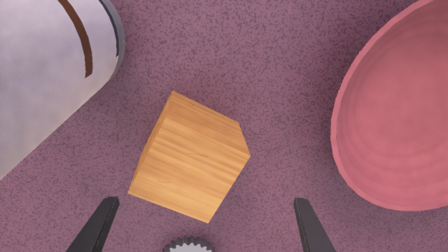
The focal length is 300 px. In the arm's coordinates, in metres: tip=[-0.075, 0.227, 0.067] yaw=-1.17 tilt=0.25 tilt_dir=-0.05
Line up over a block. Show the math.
Block: pixel (190, 159)
Where the gripper would land: (204, 177)
Offset right in the picture: about -0.006 m
Offset up in the picture: about 0.010 m
Picture right, in the arm's axes = (cos(yaw), sin(yaw)) = (cos(-1.17), sin(-1.17)) = (0.390, -0.921)
Picture up, in the arm's axes = (-sin(yaw), cos(yaw)) = (0.921, 0.390)
Move = offset right * picture right + offset up * picture up = -0.006 * (0.390, -0.921) + 0.010 * (0.921, 0.390) = (0.007, 0.009) m
Goal = tip + move = (-0.075, 0.227) + (0.007, 0.009) = (-0.068, 0.236) m
Length of the move = sqrt(0.007^2 + 0.009^2) = 0.011 m
Lined up before the move (within 0.02 m)? 0.011 < 0.02, so yes
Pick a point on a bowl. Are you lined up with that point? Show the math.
Bowl: pixel (397, 113)
Where the gripper would land: (204, 177)
Offset right in the picture: about 0.120 m
Offset up in the picture: about 0.014 m
Picture right, in the arm's axes = (cos(yaw), sin(yaw)) = (cos(-1.17), sin(-1.17)) = (0.390, -0.921)
Picture up, in the arm's axes = (-sin(yaw), cos(yaw)) = (0.921, 0.390)
Move = offset right * picture right + offset up * picture up = 0.120 * (0.390, -0.921) + 0.014 * (0.921, 0.390) = (0.060, -0.105) m
Goal = tip + move = (-0.075, 0.227) + (0.060, -0.105) = (-0.015, 0.122) m
Length of the move = sqrt(0.060^2 + (-0.105)^2) = 0.121 m
Lined up (within 0.02 m)? 0.121 >= 0.02, so no
